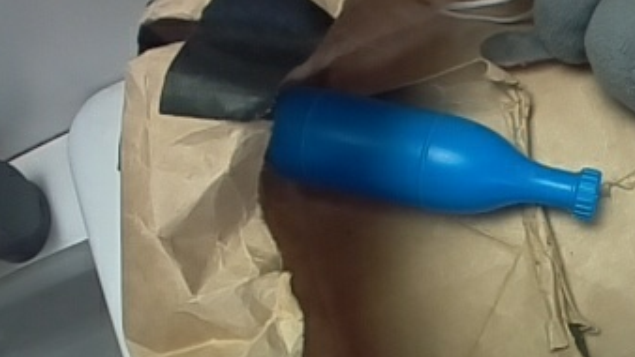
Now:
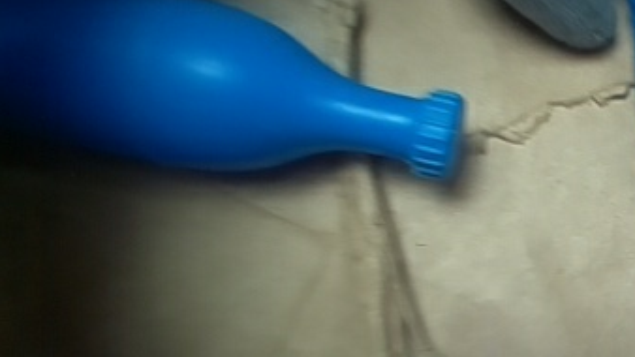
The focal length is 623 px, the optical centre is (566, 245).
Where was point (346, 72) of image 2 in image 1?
[526, 149]
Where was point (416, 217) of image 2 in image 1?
[568, 236]
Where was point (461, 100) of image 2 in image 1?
[599, 174]
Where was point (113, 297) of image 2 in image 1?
[391, 283]
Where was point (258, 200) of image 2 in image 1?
[474, 225]
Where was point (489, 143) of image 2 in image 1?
[612, 190]
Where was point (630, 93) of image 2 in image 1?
out of view
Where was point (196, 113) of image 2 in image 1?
[452, 186]
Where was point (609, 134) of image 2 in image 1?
out of view
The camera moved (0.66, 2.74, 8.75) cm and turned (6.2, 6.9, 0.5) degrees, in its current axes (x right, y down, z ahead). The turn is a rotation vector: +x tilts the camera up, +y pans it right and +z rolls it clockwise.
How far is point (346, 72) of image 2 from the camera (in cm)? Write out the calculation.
In image 1: (526, 149)
Lens distortion: small
Without the rotation = (526, 149) rotated by (-6.2, -6.9, -0.5) degrees = (450, 217)
Disparity in y = 217 − 72 = 145 px
Pixels from centre = 217 − 245 = -28 px
Depth = (focal length × move down − pixels from centre × move ahead) ÷ disparity = (623 × 2.74 − (-28) × 8.75) ÷ 145 = (1707.02 − (-245)) ÷ 145 = 1952.02 ÷ 145 = 13.5 cm
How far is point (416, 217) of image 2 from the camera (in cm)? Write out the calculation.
In image 1: (568, 236)
Lens distortion: small
Without the rotation = (568, 236) rotated by (-6.2, -6.9, -0.5) degrees = (493, 304)
Disparity in y = 304 − 217 = 87 px
Pixels from centre = 304 − 245 = 59 px
Depth = (focal length × move down − pixels from centre × move ahead) ÷ disparity = (623 × 2.74 − 59 × 8.75) ÷ 87 = (1707.02 − 516.25) ÷ 87 = 1190.77 ÷ 87 = 13.7 cm
